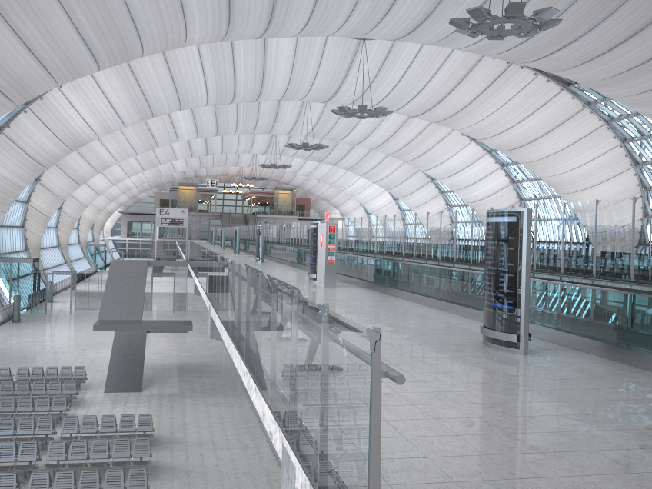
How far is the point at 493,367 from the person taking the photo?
7.92 metres

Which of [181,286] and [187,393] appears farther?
[181,286]

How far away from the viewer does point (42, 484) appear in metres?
15.3

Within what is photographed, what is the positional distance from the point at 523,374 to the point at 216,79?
1634 inches

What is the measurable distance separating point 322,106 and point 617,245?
54.8 meters

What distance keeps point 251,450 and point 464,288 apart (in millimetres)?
10045

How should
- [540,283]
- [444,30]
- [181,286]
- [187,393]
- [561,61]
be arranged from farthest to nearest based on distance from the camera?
[181,286]
[561,61]
[444,30]
[187,393]
[540,283]

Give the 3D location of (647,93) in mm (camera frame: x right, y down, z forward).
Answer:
(17375, -8164, 37039)

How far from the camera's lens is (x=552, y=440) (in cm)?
508

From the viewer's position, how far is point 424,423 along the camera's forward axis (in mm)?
5419

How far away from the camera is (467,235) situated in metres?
16.7

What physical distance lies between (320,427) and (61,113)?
43.9m

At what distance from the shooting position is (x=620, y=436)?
17.2 feet

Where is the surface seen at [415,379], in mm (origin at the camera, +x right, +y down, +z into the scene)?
(924, 1392, 7083)

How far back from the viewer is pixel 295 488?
459cm

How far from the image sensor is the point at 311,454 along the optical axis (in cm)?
407

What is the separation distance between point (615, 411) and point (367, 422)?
390 centimetres

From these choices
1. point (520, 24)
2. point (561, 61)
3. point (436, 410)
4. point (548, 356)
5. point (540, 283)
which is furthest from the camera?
point (561, 61)

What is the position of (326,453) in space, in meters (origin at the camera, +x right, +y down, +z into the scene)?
(0.00, 1.12, 3.69)

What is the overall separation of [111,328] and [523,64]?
27349 mm

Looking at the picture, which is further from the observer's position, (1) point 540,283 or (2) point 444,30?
(2) point 444,30

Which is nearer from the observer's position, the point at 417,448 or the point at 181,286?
the point at 417,448

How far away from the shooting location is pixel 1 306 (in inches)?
1876
